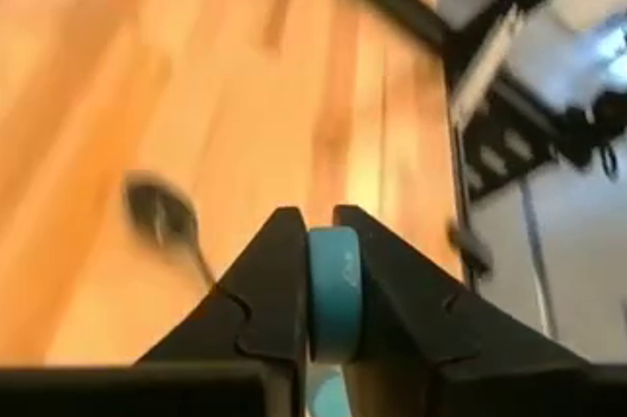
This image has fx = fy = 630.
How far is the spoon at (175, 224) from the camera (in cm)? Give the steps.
Actual span ≈ 3.4 cm
Endpoints: (159, 248), (189, 205)
Span in the image = √((189 − 159)² + (248 − 205)²) = 52 px
Depth = focal length × actual span / span in the image = 630 × 3.4 / 52 = 41.2 cm
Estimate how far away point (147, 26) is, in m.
0.489
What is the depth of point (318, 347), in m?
0.088
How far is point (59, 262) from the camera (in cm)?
33.9
